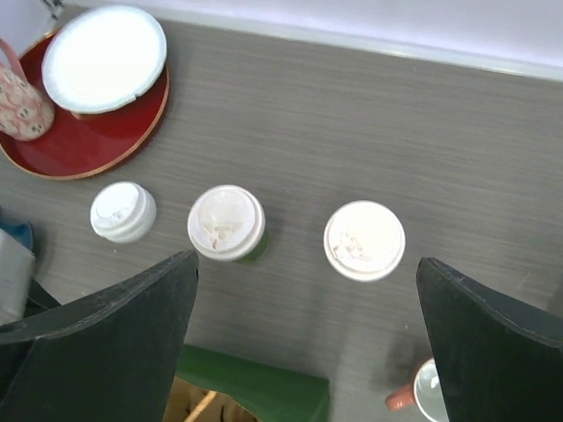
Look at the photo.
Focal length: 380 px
Input: Please work out how wide the cup at [228, 231] is.
[A] 60 cm
[B] 32 cm
[C] 17 cm
[D] 9 cm
Output: [D]
Input: Does the pink-rimmed mug at [26, 112] or the cup at [228, 231] sit farther from the camera?
[A] the cup
[B] the pink-rimmed mug
Output: [B]
Input: How far is the round tray at [83, 147] from me, looking through this camera?
[A] 132 cm
[B] 62 cm
Output: [B]
